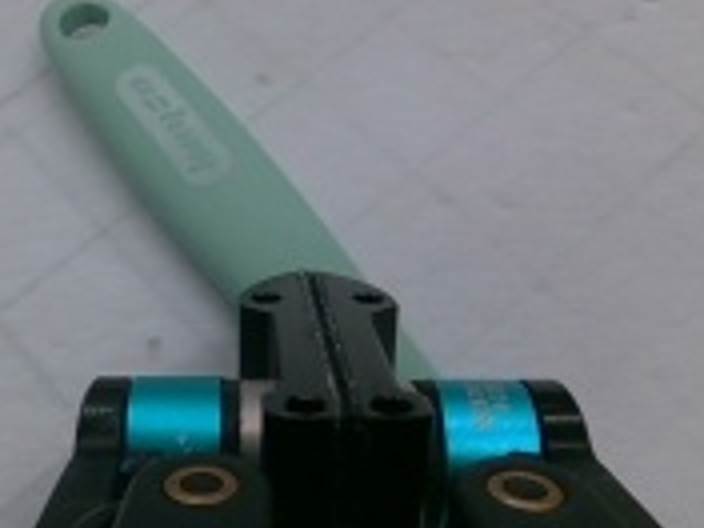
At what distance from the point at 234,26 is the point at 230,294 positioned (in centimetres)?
5.7

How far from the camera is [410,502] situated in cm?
7.6

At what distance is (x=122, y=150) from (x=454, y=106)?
0.167 feet

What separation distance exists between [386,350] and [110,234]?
0.05m

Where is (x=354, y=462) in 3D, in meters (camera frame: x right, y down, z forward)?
(0.000, 0.017, 0.076)

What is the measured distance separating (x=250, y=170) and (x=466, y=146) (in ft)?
0.12

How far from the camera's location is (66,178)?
128 millimetres

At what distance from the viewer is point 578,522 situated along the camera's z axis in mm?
68

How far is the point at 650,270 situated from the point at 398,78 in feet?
0.15

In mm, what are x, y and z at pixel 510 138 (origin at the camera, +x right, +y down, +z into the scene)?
(23, -19, 135)

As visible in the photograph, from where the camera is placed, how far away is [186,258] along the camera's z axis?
0.393 feet

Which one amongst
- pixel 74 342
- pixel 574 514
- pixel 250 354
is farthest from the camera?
pixel 74 342

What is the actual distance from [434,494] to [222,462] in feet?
0.07

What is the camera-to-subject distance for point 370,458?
76 millimetres

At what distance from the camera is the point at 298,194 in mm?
117

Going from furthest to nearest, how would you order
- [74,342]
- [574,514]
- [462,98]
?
[462,98] > [74,342] > [574,514]

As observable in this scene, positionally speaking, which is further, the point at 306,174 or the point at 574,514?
the point at 306,174

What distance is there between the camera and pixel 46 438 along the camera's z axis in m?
0.11

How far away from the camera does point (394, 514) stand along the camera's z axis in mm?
76

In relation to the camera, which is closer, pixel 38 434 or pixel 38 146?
pixel 38 434

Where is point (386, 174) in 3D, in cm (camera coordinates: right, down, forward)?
(0.4, -1.3, 13.1)

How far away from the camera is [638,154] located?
0.440 ft

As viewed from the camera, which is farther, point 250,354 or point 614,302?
point 614,302
